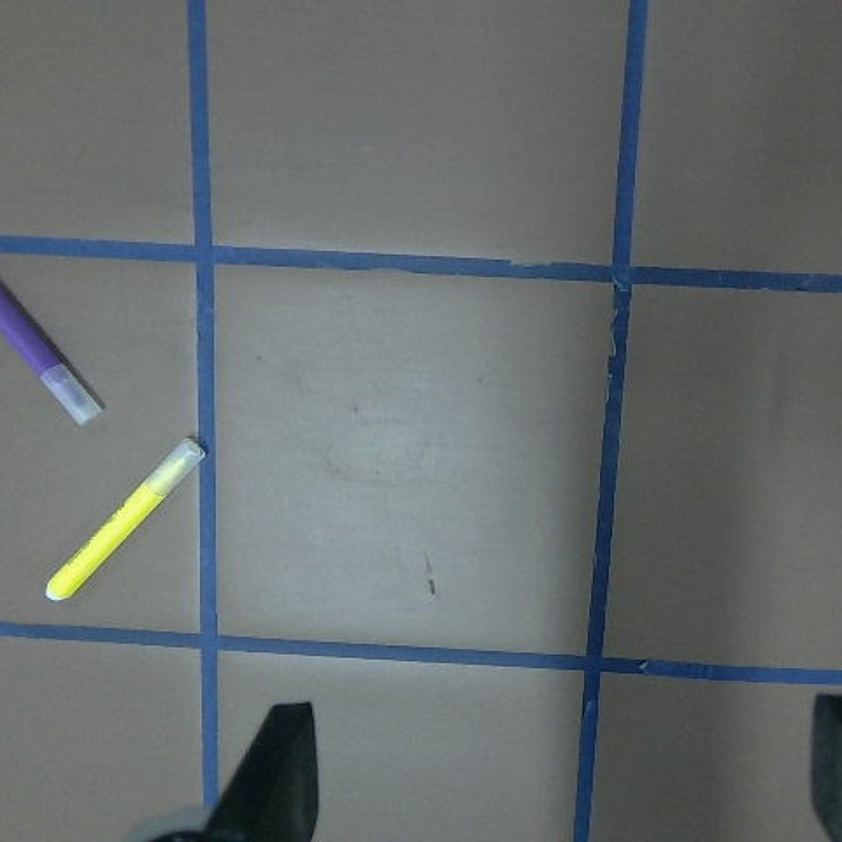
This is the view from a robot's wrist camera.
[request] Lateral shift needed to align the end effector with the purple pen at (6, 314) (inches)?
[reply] 11.7 to the left
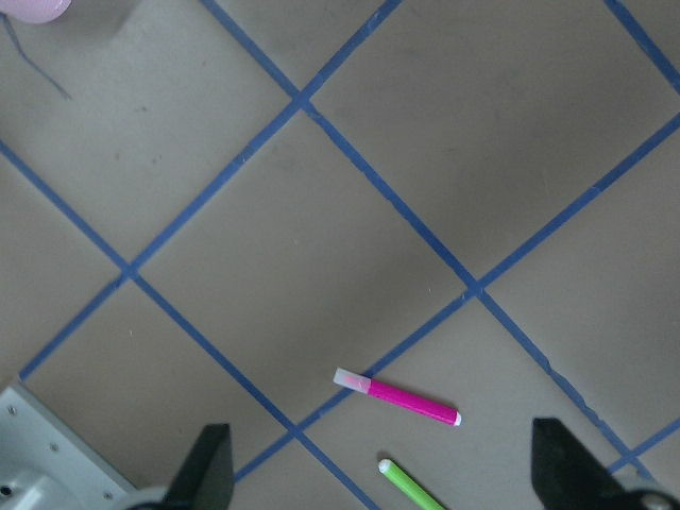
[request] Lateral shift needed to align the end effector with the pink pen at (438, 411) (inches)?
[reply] 3.2 to the right
